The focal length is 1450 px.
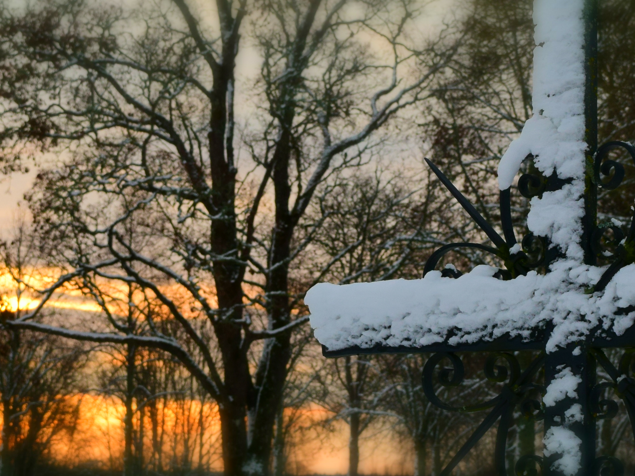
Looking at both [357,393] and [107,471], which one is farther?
[107,471]

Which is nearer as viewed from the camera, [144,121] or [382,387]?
[144,121]

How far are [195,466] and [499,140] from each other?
45174 mm

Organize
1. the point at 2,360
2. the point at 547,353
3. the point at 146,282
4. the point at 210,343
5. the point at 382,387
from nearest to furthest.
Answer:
the point at 547,353, the point at 146,282, the point at 2,360, the point at 210,343, the point at 382,387

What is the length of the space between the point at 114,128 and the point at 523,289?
15.3 metres

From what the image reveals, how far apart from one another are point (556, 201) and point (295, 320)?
13390mm

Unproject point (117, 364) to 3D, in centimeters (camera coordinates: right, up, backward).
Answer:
(-528, -334, -3874)

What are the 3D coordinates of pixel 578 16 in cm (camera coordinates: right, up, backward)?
(68, 58, -376)

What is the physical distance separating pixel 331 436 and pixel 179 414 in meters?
7.72

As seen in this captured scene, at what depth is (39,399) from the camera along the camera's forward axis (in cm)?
3832

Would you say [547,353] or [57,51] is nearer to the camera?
[547,353]

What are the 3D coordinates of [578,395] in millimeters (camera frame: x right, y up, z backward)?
(668, -402, -3680)

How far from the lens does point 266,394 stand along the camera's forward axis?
18748 mm

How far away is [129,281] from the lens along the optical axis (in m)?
18.9

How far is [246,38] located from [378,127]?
2020 millimetres

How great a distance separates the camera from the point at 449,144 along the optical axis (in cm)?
1899

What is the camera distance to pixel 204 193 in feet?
58.8

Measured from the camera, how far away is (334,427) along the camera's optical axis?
4379 cm

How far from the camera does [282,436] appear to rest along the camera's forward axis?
4323 cm

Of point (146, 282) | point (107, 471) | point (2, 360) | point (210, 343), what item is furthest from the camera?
point (107, 471)

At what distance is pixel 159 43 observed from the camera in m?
18.6

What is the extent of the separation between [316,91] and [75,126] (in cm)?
308

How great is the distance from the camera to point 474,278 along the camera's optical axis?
3891mm
